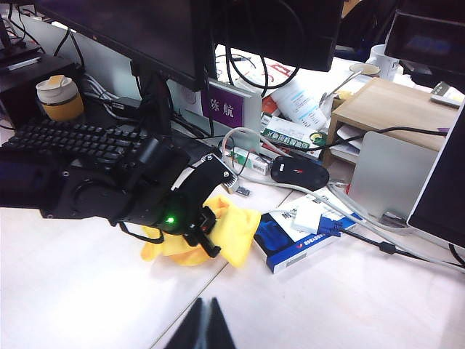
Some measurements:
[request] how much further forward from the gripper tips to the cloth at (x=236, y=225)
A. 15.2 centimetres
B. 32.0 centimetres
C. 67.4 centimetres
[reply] B
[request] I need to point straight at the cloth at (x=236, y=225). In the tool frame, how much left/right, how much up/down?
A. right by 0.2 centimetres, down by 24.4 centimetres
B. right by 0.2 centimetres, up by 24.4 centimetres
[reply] A
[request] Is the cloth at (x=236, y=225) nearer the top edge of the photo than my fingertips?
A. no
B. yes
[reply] B
